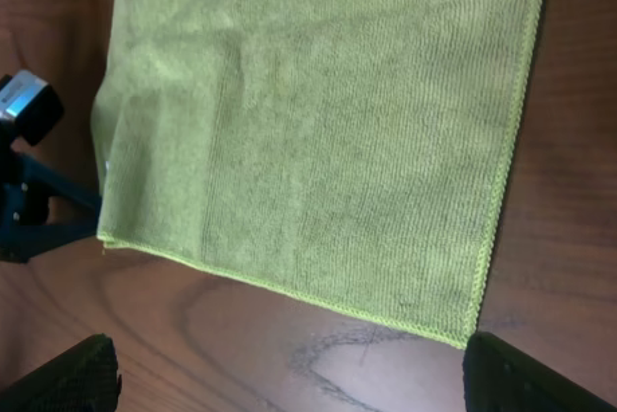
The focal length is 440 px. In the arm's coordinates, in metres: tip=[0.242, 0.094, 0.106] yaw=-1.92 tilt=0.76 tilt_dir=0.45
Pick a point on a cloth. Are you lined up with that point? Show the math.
Cloth: at (310, 101)
Going straight down, the gripper lands at: (435, 303)
Offset right in the picture ≈ -0.064 m
Offset up in the picture ≈ 0.101 m
Picture right, in the arm's axes = (cos(yaw), sin(yaw)) = (cos(-1.92), sin(-1.92)) = (-0.342, -0.940)
Picture up, in the arm's axes = (-sin(yaw), cos(yaw)) = (0.940, -0.342)
Move = offset right * picture right + offset up * picture up = -0.064 * (-0.342, -0.940) + 0.101 * (0.940, -0.342) = (0.117, 0.026) m
Goal = tip + move = (0.242, 0.094) + (0.117, 0.026) = (0.359, 0.120) m
Length of the move = sqrt(0.117^2 + 0.026^2) = 0.120 m
Lined up (within 0.02 m)? 0.120 >= 0.02, so no
